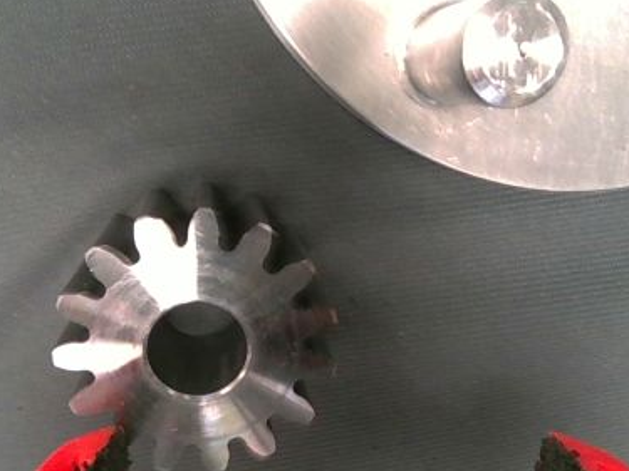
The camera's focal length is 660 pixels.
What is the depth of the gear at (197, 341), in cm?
10.1
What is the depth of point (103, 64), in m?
0.101
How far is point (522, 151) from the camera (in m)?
0.107
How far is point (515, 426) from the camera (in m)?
0.128
